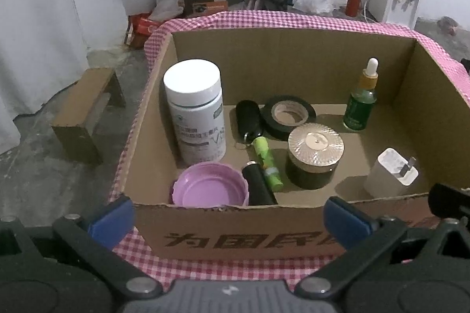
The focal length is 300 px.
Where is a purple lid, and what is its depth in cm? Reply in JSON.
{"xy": [207, 184], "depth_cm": 30.0}
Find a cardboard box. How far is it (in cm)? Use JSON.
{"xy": [420, 115], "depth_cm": 31.3}
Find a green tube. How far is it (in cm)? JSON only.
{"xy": [260, 145], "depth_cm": 32.3}
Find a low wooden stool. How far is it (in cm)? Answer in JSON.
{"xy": [98, 88], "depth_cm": 90.7}
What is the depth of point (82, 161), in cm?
91.0
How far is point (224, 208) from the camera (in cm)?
16.9
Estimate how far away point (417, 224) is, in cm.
20.1
